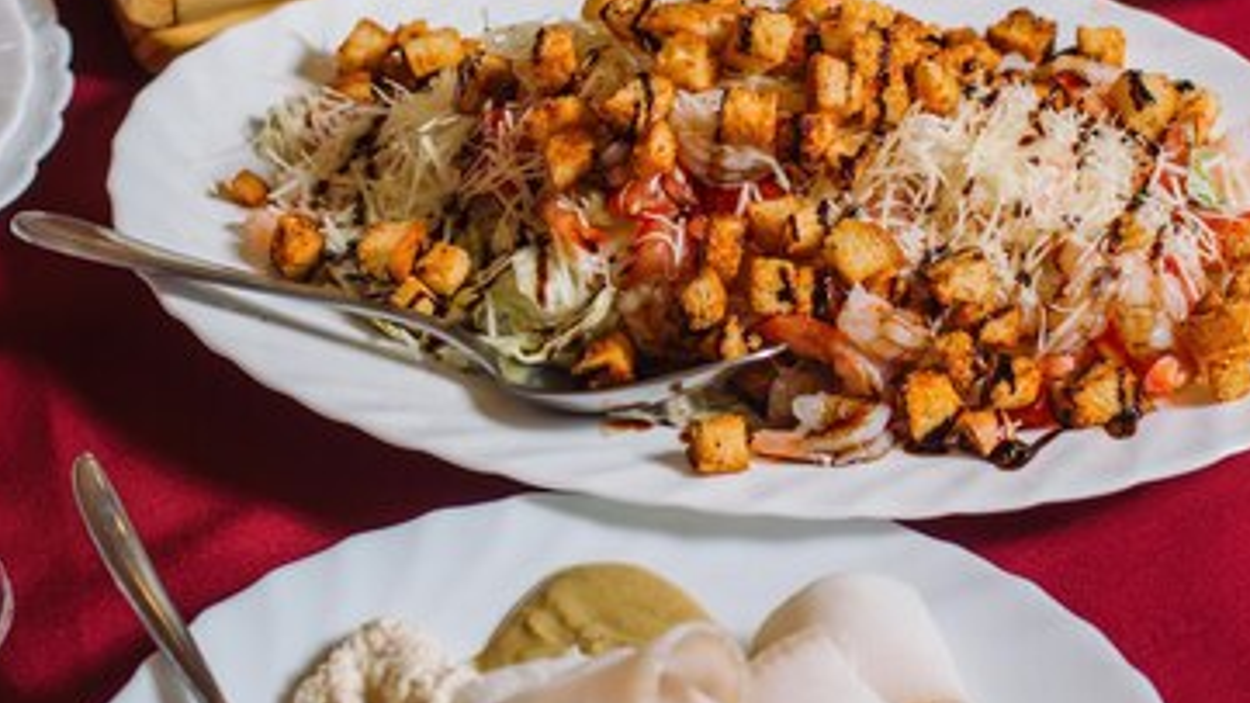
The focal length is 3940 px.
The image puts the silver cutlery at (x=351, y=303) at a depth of 97 centimeters.
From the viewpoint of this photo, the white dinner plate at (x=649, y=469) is 92 centimeters away.
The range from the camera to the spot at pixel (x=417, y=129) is 103 centimeters.
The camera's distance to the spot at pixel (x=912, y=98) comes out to 100 centimeters.
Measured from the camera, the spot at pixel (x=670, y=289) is 97 centimeters away.
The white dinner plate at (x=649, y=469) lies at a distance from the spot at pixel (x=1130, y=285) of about 13 centimeters.
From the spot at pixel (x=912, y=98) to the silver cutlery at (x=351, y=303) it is 15 centimeters.
